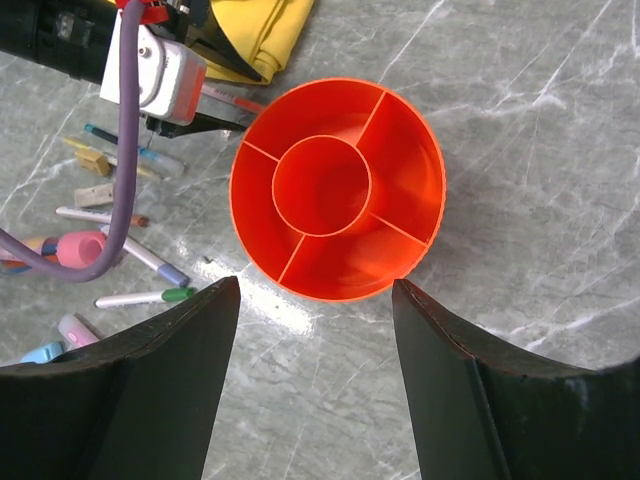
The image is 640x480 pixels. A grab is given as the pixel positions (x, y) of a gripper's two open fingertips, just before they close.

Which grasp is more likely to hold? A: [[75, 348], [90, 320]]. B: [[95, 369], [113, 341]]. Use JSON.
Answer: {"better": "A", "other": "misses"}

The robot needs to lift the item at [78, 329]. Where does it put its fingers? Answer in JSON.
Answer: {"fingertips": [[71, 347], [87, 315]]}

